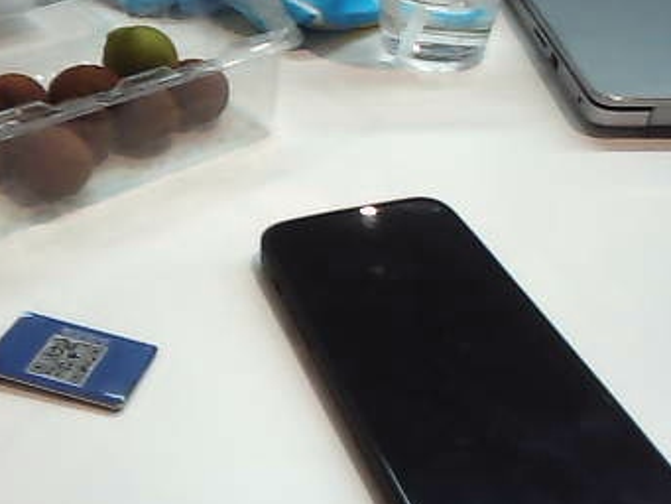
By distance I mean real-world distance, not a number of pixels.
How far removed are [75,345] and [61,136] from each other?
8.7 centimetres

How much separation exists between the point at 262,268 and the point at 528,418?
0.386 feet

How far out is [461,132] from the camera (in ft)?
1.420

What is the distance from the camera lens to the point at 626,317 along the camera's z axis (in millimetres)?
329

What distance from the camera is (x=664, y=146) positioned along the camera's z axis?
43.2cm

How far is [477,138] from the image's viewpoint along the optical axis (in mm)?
428

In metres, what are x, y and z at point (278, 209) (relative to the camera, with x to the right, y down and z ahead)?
(-0.024, -0.018, 0.372)

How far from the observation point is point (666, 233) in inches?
14.69

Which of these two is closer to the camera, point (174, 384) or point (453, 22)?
point (174, 384)

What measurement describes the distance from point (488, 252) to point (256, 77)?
0.134 metres

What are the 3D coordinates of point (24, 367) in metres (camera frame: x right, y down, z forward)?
(-0.100, 0.037, 0.287)

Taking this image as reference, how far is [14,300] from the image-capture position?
0.318m

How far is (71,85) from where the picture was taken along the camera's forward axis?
38.9cm

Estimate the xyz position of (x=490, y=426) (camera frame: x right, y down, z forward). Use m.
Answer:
(0.046, 0.052, 0.269)

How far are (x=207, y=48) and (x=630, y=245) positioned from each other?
0.256 metres

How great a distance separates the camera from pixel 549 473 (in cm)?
25.7

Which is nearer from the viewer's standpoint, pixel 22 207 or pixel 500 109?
pixel 22 207

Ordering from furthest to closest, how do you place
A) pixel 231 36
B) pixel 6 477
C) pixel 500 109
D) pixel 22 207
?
pixel 231 36 > pixel 500 109 > pixel 22 207 > pixel 6 477

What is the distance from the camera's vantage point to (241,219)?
1.198 feet

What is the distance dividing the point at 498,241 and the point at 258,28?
219 millimetres

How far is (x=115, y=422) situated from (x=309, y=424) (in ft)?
0.197

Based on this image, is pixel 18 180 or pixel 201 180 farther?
pixel 201 180

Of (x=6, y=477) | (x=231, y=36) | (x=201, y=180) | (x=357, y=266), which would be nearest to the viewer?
(x=6, y=477)
